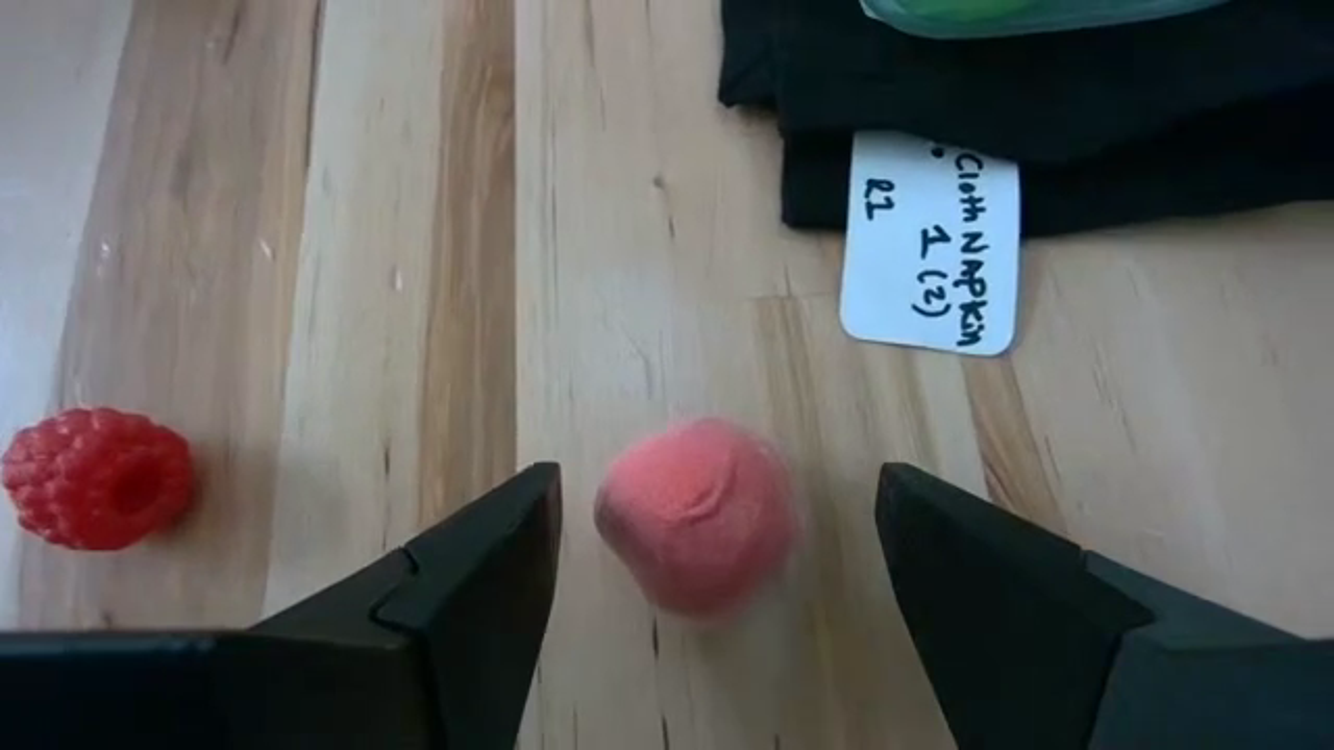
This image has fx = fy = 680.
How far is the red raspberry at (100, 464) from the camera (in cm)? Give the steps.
Physical size ≈ 2.3 cm
Endpoints: (100, 407), (100, 551)
Size in pixels = 551 - 407 = 144 px
Depth = focal length · physical size / size in pixels = 680 · 2.3 / 144 = 10.9 cm
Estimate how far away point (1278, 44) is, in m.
0.13
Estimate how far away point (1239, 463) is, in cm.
13.4
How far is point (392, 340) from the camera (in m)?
0.14
